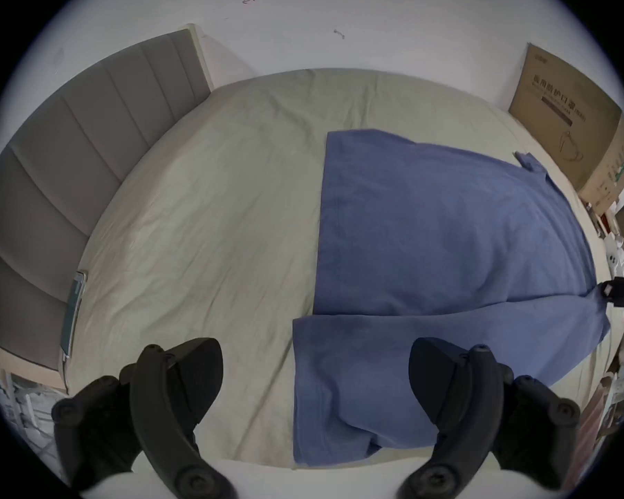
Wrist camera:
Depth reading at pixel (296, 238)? 192 millimetres
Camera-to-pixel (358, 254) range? 179 millimetres
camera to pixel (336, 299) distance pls 160 millimetres
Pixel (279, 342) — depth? 146 millimetres
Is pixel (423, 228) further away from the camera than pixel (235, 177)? no
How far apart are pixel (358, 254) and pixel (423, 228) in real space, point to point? 81 millimetres
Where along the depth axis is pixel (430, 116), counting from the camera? 323 millimetres
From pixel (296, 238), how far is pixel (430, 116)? 424 millimetres
